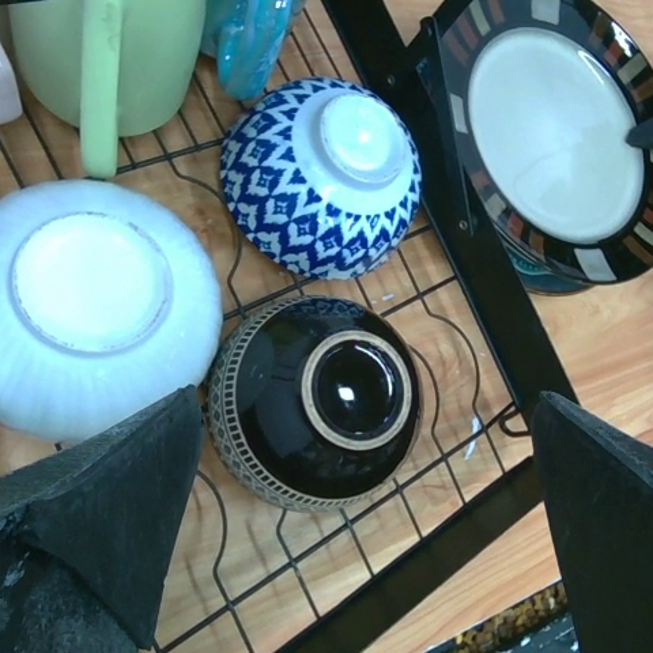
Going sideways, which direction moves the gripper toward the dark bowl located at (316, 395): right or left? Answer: left
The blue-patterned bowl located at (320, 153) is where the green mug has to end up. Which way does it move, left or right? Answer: right
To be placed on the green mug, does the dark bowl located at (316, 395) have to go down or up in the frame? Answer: up
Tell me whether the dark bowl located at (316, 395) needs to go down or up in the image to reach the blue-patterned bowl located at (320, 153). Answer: up
